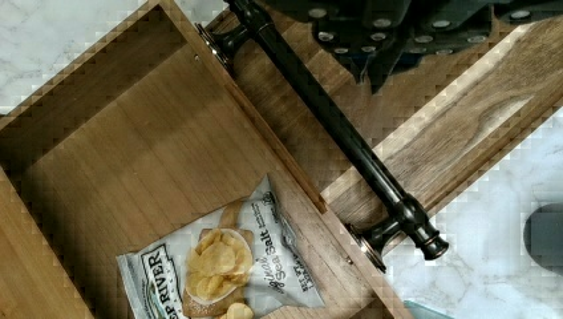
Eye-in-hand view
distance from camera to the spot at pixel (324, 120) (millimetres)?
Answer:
About 372 millimeters.
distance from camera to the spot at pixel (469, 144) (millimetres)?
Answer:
About 421 millimeters.
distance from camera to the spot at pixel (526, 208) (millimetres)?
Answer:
About 420 millimeters.
